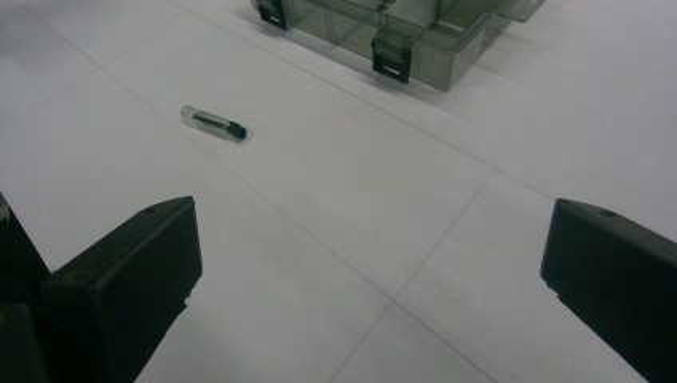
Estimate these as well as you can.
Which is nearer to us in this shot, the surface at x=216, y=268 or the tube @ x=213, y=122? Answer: The surface at x=216, y=268.
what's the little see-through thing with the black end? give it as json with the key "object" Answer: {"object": "small vial"}
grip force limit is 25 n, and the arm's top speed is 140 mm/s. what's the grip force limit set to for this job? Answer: the grip force limit is 25 n.
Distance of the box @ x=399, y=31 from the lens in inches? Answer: 8.0 inches.
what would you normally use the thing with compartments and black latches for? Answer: storing and sorting small items
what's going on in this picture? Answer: a gripper's two dark jaws are open over a white surface with thin lines on it, with a small clear vial lying ahead and part of a see-through plastic case at the top.
